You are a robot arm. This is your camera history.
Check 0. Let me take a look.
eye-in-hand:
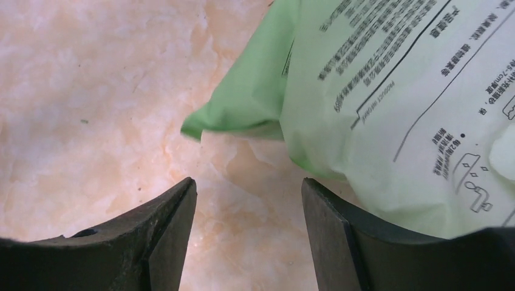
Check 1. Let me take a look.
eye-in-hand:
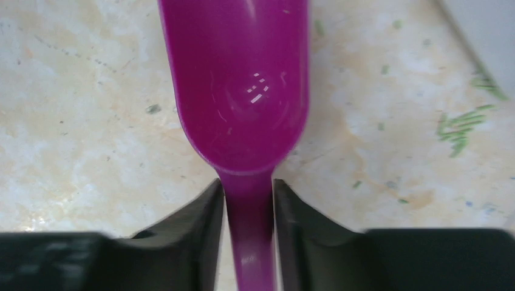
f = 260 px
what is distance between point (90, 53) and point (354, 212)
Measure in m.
Around 0.204 m.
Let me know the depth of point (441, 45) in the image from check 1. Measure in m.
Around 0.163 m.
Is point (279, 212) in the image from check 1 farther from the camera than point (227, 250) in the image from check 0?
Nope.
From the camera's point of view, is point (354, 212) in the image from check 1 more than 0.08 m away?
Yep.
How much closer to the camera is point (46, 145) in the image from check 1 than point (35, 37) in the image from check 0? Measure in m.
0.063 m.
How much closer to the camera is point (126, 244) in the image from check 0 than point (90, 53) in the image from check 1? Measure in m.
0.091 m.
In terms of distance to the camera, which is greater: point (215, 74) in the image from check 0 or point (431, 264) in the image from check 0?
Point (215, 74) in the image from check 0.
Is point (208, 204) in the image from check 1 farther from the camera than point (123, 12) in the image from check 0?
Nope.
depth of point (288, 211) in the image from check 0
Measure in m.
Around 0.177 m.
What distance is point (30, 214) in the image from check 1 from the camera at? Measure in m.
Around 0.183 m.
